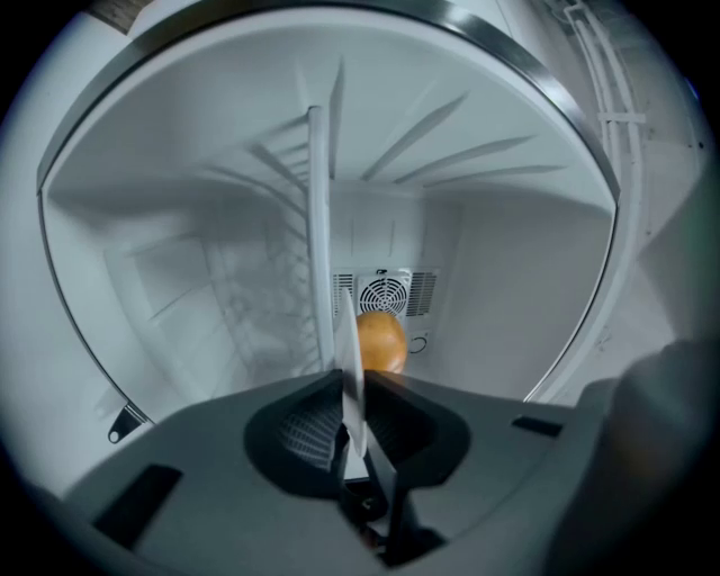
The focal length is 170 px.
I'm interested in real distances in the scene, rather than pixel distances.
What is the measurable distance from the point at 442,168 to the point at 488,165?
0.120 feet

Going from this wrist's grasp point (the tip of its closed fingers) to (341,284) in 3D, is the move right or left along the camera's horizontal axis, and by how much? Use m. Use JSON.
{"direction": "left", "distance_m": 0.035}

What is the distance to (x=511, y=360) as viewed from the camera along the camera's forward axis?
0.171 meters

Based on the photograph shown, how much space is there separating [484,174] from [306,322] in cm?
30.3

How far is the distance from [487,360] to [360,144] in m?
0.302

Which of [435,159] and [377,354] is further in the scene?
[377,354]

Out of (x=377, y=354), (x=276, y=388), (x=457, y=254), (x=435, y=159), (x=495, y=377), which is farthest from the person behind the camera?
(x=457, y=254)

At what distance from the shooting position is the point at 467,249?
0.246 metres

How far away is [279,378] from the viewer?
31.0 centimetres

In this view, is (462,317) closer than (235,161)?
No

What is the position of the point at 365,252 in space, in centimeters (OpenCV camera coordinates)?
(0.9, -5.4, 24.8)

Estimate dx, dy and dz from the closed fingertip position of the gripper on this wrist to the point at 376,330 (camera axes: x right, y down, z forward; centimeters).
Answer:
(0.8, -1.6, 4.0)

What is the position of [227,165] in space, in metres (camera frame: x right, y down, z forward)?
(-0.090, -0.085, 0.084)

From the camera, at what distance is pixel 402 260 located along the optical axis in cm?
26.2

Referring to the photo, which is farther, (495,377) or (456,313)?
(456,313)

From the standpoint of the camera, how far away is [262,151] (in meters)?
0.076

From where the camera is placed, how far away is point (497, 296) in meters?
0.197

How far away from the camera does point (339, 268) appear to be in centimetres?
25.2

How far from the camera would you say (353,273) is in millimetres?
259

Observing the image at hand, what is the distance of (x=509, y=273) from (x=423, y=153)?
0.188 meters

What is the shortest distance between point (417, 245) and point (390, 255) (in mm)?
47

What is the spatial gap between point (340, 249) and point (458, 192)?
0.180m

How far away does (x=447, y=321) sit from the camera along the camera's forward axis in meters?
0.308

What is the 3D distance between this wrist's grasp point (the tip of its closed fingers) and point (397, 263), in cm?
18.7

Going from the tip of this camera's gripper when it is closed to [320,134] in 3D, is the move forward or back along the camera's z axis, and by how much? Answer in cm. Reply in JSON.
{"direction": "back", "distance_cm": 5.9}

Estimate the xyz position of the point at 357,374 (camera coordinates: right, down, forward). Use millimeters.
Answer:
(-1, 54, 100)

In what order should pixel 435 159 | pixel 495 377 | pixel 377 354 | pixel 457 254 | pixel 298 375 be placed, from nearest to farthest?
pixel 435 159
pixel 377 354
pixel 495 377
pixel 457 254
pixel 298 375
